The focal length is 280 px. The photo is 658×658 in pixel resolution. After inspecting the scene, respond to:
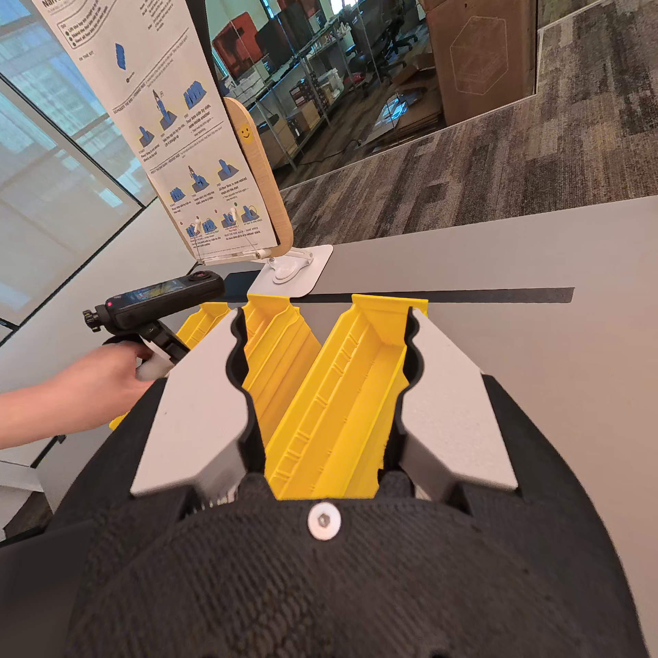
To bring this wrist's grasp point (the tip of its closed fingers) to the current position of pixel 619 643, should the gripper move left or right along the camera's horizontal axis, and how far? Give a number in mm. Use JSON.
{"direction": "right", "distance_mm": 44}

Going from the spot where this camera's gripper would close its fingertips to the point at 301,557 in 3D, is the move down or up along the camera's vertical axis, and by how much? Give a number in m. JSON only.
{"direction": "down", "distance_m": 0.051}

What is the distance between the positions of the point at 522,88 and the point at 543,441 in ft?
9.249

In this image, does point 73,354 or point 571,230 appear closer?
point 571,230

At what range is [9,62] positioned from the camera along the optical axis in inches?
84.61

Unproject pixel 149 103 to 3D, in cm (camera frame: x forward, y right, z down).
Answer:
(45.7, -29.7, -37.3)

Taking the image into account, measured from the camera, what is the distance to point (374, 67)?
3866mm

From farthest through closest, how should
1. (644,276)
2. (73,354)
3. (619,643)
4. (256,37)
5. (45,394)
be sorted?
(256,37) → (73,354) → (644,276) → (45,394) → (619,643)

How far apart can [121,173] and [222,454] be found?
370.0 cm

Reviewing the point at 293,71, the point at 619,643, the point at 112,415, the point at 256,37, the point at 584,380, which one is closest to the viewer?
the point at 619,643

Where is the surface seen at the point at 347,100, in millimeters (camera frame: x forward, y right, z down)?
(4555, 303, -3774)

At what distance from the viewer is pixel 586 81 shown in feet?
5.714

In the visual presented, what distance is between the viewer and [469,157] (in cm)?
187.8

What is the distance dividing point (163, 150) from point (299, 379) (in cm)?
48.5

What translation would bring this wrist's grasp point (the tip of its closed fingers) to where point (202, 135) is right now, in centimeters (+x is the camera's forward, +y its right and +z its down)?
(28.4, -19.9, -29.4)

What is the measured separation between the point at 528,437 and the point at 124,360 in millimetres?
322

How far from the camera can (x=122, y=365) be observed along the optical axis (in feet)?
0.876

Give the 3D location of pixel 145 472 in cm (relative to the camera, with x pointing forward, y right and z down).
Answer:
(6.2, -4.1, 3.2)

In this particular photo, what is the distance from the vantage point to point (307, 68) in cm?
372.7

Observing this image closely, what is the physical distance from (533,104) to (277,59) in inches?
120.42

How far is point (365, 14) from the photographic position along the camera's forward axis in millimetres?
3755

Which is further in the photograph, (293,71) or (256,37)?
(293,71)

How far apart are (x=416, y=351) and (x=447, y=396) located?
2.2cm

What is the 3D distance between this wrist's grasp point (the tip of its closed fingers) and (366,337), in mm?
252

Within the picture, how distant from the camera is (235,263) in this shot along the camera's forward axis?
900 mm

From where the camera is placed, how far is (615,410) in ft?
0.853

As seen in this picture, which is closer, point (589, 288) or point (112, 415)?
point (112, 415)
